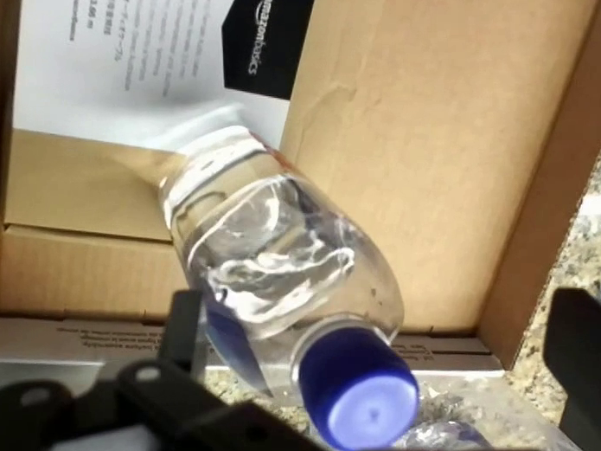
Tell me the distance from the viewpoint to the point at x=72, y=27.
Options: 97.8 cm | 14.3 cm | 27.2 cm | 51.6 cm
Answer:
27.2 cm
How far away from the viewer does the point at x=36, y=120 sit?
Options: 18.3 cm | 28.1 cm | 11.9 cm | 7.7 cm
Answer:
28.1 cm
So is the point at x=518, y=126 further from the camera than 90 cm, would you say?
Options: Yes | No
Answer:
No
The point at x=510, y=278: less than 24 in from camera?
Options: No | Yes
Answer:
Yes
